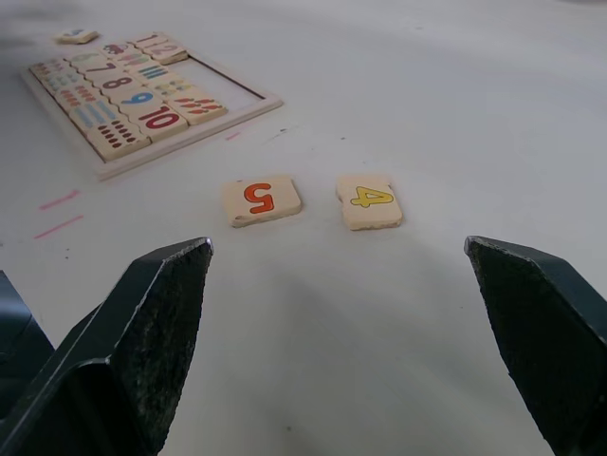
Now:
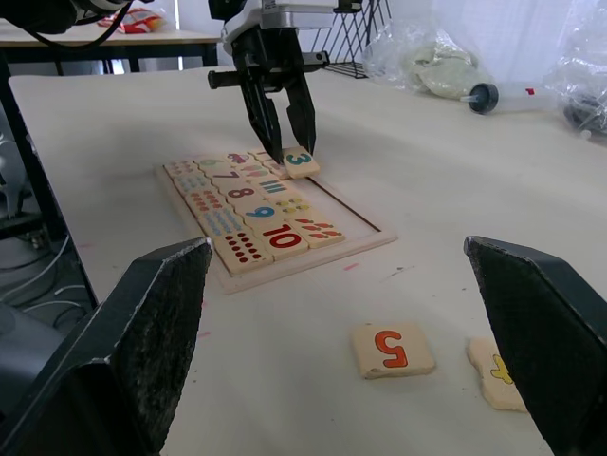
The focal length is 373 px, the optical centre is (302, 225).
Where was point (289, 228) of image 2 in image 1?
[168, 109]
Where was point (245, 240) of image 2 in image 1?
[119, 127]
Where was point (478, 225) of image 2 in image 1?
[365, 79]
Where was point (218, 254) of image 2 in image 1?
[91, 144]
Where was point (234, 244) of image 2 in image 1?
[107, 132]
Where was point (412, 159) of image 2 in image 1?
[307, 25]
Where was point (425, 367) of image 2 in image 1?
[290, 207]
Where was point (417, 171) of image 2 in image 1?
[311, 36]
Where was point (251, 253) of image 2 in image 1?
[125, 137]
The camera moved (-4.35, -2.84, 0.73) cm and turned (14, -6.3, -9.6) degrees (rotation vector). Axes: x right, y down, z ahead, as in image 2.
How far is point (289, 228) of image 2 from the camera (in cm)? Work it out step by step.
Match in image 1: (168, 109)
Lens distortion: small
Without the rotation = (168, 109) rotated by (-14, 6.3, 9.6) degrees = (230, 190)
Parallax in x = 230 − 289 = -59 px
Pixels from centre = 230 − 302 = -72 px
Depth = (focal length × move right − pixels from centre × move ahead) ÷ parallax = (373 × (-4.35) − (-72) × 0.73) ÷ (-59) = (-1622.55 − (-52.56)) ÷ (-59) = -1569.99 ÷ (-59) = 26.6 cm
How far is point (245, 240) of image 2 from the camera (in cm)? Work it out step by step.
Match in image 1: (119, 127)
Lens distortion: small
Without the rotation = (119, 127) rotated by (-14, 6.3, 9.6) degrees = (183, 199)
Parallax in x = 183 − 245 = -62 px
Pixels from centre = 183 − 302 = -119 px
Depth = (focal length × move right − pixels from centre × move ahead) ÷ parallax = (373 × (-4.35) − (-119) × 0.73) ÷ (-62) = (-1622.55 − (-86.87)) ÷ (-62) = -1535.68 ÷ (-62) = 24.8 cm
